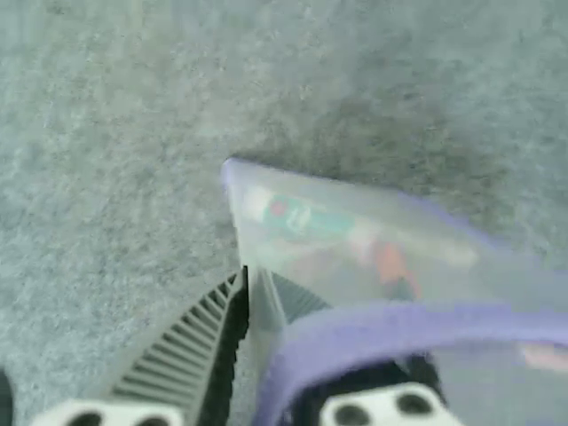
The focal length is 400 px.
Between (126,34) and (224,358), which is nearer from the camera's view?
(224,358)

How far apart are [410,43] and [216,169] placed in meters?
0.169

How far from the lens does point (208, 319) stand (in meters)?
0.105

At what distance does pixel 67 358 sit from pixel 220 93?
20.4 centimetres

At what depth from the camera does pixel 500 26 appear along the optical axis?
304 millimetres

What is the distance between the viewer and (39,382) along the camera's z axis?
0.263 m

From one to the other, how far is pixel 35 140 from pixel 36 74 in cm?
4.3

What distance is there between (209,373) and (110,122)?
0.228 metres

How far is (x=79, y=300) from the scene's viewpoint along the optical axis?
0.870 ft

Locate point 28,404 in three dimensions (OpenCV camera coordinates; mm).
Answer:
(-166, 125, 262)

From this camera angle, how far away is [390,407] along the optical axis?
69 millimetres

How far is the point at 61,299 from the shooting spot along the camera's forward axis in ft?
0.865

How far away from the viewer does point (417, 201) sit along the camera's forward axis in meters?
0.292

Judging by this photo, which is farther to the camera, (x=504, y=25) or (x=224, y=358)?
(x=504, y=25)

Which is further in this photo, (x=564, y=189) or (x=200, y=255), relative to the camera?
(x=564, y=189)

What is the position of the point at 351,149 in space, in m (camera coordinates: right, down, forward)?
(0.050, -0.046, 0.288)

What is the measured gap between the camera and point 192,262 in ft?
0.898
